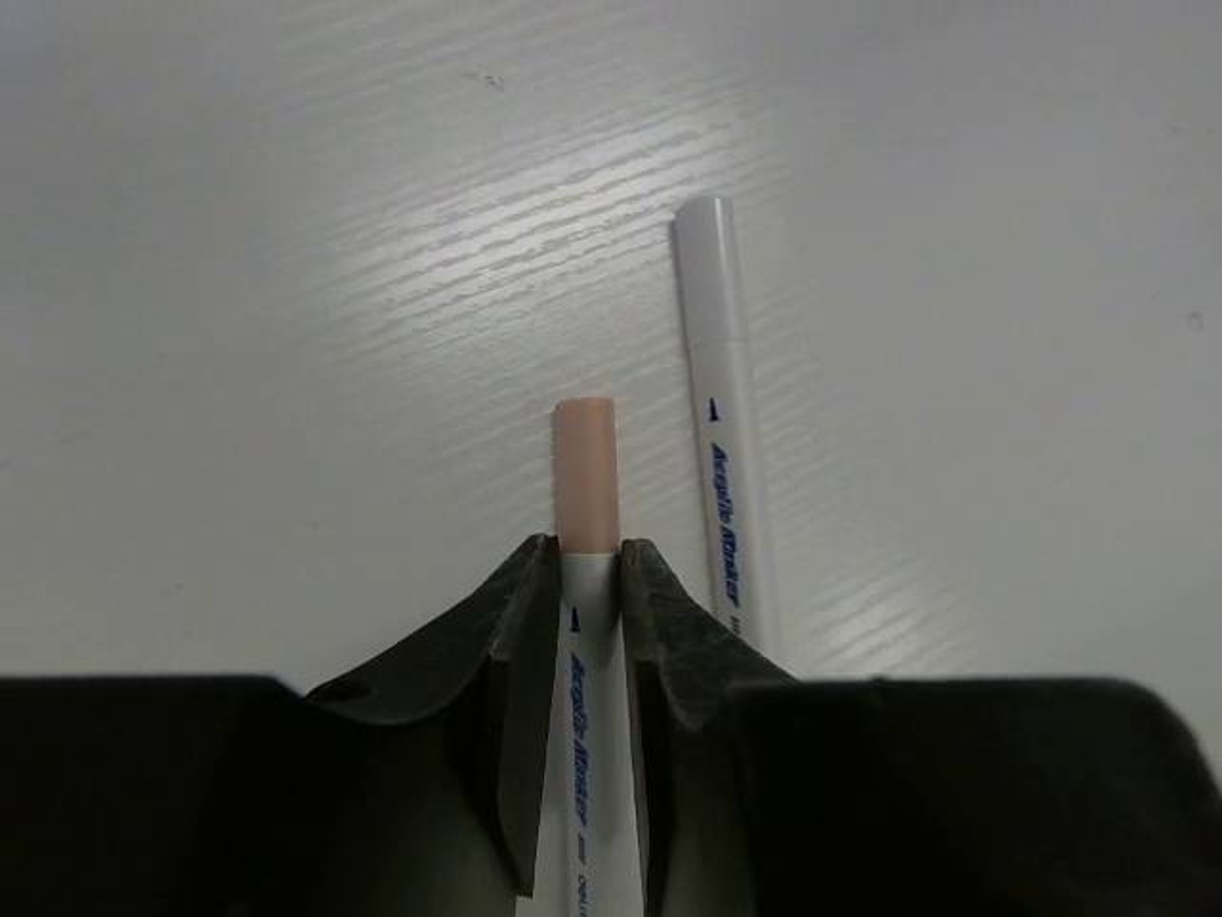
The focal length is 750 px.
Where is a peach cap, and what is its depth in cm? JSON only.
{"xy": [587, 474], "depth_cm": 14.7}
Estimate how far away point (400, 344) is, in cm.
14.3
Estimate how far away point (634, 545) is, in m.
0.135
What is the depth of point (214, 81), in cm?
13.7
